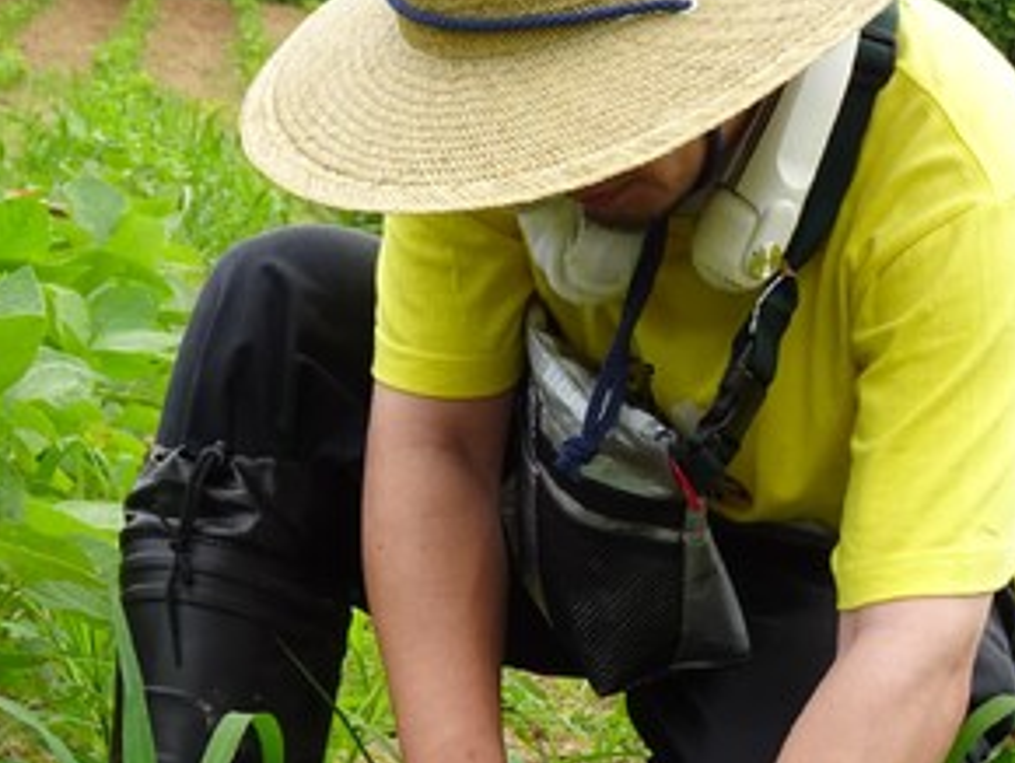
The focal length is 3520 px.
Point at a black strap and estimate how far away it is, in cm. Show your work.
Pixel: (799, 253)
Opposite edges: (698, 488), (897, 1)
Span in the image = √((897 - 698)² + (488 - 1)²) = 526 px
Real span ≈ 31.3 cm
Distance = focal length × real span / span in the image = 3520 × 31.3 / 526 = 209.5 cm
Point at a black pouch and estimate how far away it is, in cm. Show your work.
Pixel: (614, 537)
Opposite edges: (530, 313), (677, 670)
Span in the image = √((677 - 530)² + (670 - 313)²) = 386 px
Real span ≈ 24.2 cm
Distance = focal length × real span / span in the image = 3520 × 24.2 / 386 = 220.7 cm
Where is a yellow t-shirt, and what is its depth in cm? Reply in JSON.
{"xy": [859, 348], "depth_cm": 212.4}
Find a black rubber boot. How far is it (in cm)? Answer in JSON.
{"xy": [201, 677], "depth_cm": 222.8}
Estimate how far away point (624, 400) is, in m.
2.197
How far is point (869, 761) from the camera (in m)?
1.989
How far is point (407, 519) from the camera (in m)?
2.258
